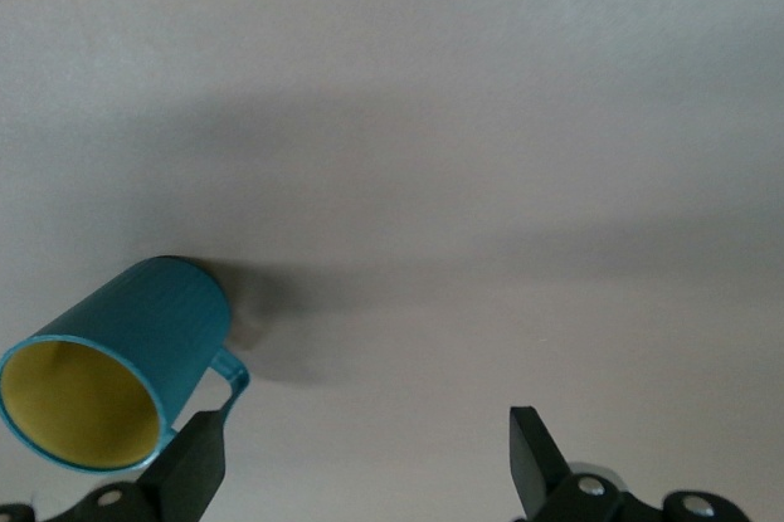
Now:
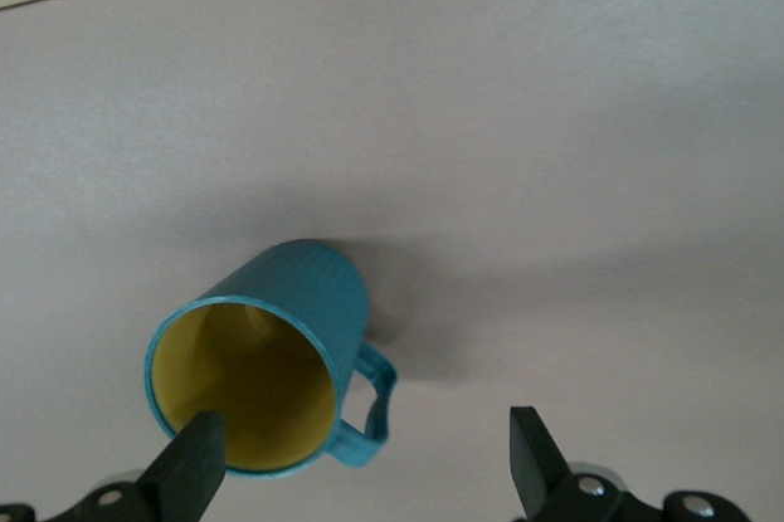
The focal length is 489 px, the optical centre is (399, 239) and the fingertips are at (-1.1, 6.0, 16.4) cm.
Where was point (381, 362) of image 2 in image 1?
[238, 367]
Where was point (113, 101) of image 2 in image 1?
out of view
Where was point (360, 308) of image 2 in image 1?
[216, 326]
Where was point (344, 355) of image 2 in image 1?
[176, 382]
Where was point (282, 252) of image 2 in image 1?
[143, 274]
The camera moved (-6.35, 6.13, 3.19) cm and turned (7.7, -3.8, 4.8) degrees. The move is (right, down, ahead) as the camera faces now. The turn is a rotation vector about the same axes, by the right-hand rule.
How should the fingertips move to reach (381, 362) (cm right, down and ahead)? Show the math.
Match in image 1: (238, 367)
Lens distortion: small
Corrected for the turn = (238, 367) rotated by (-7.7, 3.8, -4.8) degrees = (281, 449)
Disparity in x = 281 - 381 = -100 px
Pixels from centre = 281 - 399 = -118 px
Depth = (focal length · move right - pixels from centre · move ahead) / disparity = (489 · (-6.35) - (-118) · 3.19) / (-100) = (-3105.15 - (-376.42)) / (-100) = -2728.73 / (-100) = 27.3 cm
Right of the camera = (x - centre x) · depth / focal length = (381 - 399) · 27.3 / 489 = -1.0 cm
Down from the camera = (y - centre y) · depth / focal length = (362 - 239) · 27.3 / 489 = 6.9 cm
Offset = (right, down, depth) - fingertips = (-1.0, 6.9, 27.3) - (-1.1, 6.0, 16.4) = (0.1, 0.9, 10.9) cm
Between the fingers? no
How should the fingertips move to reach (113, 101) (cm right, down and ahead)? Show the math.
Match in image 1: out of view, so can't triangulate
Estimated depth ≈ 26.0 cm
Right of the camera ≈ -15.4 cm
Down from the camera ≈ -7.5 cm
Offset = (right, down, depth) - fingertips = (-15.4, -7.5, 26.0) - (-1.1, 6.0, 16.4) = (-14.3, -13.5, 9.6) cm
Between the fingers? no
